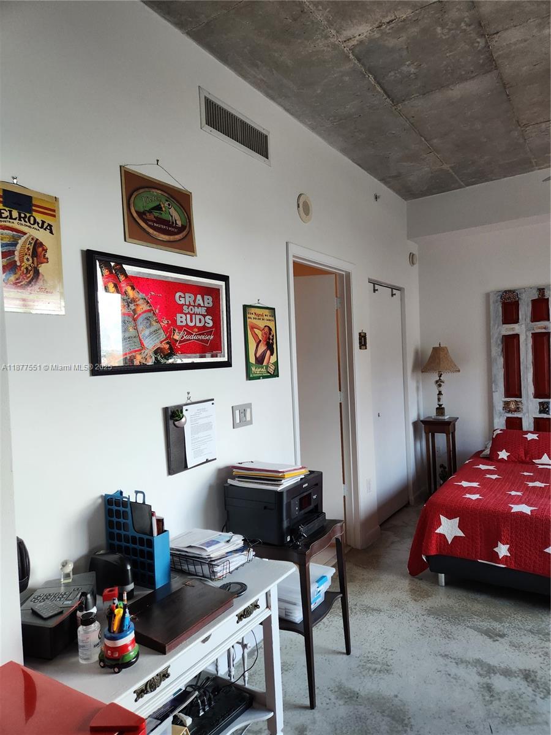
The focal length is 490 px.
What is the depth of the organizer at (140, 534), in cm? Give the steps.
Edges: (137, 490), (143, 588)
Physical size ~ 35.5 cm
Size in pixels = sqrt((143 - 137)**2 + (588 - 490)**2) = 98 px
Depth = focal length * physical size / size in pixels = 490 * 35.5 / 98 = 177.5 cm
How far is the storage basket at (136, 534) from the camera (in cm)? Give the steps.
Edges: (137, 490), (143, 588)
Physical size ~ 35.4 cm
Size in pixels = sqrt((143 - 137)**2 + (588 - 490)**2) = 98 px
Depth = focal length * physical size / size in pixels = 490 * 35.4 / 98 = 177.0 cm
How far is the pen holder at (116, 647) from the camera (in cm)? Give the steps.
Edges: (130, 621), (130, 667)
Physical size ~ 11.9 cm
Size in pixels = 667 - 621 = 46 px
Depth = focal length * physical size / size in pixels = 490 * 11.9 / 46 = 126.8 cm
